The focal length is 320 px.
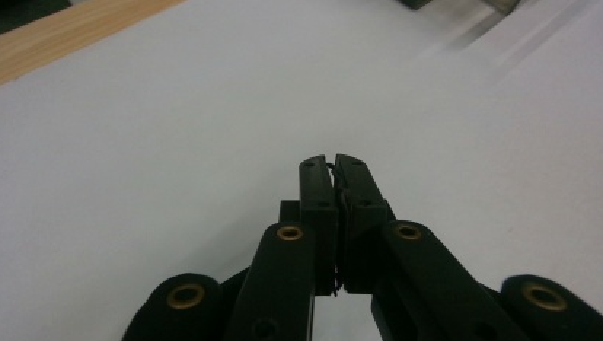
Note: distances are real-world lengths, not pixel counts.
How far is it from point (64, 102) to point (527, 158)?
32.4cm

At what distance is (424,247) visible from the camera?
0.07 metres

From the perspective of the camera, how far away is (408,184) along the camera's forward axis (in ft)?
0.65

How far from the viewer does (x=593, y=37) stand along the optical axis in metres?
0.26

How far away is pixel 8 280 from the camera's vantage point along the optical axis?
167 mm

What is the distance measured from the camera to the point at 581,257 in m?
0.18

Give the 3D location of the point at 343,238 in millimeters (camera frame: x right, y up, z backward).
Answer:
(11, -18, -82)

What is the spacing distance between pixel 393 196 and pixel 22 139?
249 mm

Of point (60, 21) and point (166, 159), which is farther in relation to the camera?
point (60, 21)

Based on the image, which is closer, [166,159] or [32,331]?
[32,331]

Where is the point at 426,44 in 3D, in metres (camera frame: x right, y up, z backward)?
(0.102, 0.103, -0.258)

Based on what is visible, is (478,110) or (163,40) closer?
(478,110)

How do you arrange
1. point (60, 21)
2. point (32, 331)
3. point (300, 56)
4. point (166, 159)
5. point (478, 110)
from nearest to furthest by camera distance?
point (32, 331)
point (166, 159)
point (478, 110)
point (300, 56)
point (60, 21)

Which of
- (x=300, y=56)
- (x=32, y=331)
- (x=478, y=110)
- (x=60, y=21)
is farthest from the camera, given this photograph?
(x=60, y=21)

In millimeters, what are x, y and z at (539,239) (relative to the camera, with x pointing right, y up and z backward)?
(137, -40, -181)

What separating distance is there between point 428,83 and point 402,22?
0.07 meters

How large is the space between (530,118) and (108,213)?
28.6 cm

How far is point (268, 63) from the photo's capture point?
0.25 m

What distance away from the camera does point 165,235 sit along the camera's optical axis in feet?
0.59

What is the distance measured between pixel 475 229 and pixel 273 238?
15.6 cm

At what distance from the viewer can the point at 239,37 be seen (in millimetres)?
260

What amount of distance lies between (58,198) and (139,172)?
0.05 m

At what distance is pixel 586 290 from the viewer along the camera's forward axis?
0.551ft
